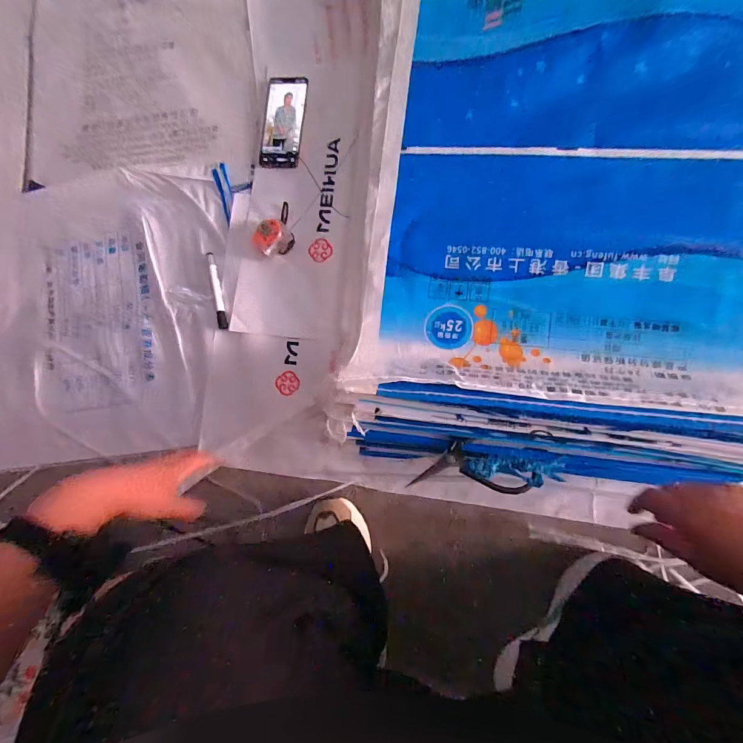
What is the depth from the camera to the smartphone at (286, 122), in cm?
66.5
